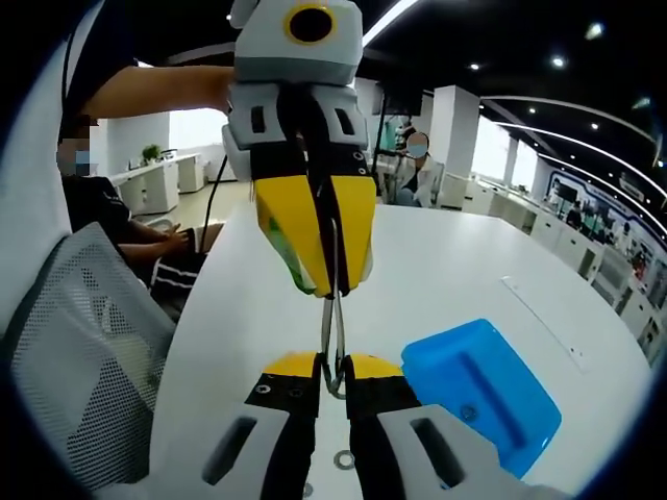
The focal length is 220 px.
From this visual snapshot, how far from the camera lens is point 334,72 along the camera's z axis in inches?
4.05

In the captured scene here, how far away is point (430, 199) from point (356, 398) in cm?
239.2

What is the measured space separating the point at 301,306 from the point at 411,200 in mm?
2009

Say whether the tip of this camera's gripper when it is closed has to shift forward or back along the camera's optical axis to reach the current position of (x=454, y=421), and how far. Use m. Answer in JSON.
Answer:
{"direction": "back", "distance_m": 0.080}

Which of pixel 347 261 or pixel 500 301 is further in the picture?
pixel 500 301

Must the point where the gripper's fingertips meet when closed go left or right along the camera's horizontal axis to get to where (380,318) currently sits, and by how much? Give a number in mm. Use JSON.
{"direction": "right", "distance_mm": 54}

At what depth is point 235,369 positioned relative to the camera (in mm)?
180

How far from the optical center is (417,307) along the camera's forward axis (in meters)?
0.291

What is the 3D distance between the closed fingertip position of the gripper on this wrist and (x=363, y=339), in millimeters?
121

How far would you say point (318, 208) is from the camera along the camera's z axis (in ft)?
0.289

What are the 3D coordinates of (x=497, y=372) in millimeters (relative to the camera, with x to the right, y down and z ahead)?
(178, 129, 166)

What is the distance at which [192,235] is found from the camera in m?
0.815

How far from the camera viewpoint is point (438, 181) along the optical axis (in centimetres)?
220.0

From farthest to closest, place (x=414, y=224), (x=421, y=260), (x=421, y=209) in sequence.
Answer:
(x=421, y=209), (x=414, y=224), (x=421, y=260)

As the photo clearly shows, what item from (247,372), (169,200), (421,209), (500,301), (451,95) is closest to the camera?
(247,372)

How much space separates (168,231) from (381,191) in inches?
79.87

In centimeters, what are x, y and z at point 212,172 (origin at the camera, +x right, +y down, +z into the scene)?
(-252.8, -168.6, 379.0)

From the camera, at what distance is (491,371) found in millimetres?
174

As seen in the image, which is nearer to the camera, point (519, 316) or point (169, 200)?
point (519, 316)

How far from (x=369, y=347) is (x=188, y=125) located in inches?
199.79

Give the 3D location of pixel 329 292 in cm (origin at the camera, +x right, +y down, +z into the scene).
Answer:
(-0.2, 1.4, 8.0)

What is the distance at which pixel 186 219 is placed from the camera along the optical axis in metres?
2.295

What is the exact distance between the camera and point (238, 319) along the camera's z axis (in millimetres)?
240

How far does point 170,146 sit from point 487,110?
23.487 ft

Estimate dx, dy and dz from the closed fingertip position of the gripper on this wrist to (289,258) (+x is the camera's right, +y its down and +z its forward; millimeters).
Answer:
(-22, -60, -42)

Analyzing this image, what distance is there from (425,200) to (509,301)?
6.491 feet

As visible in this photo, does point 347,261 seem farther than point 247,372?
No
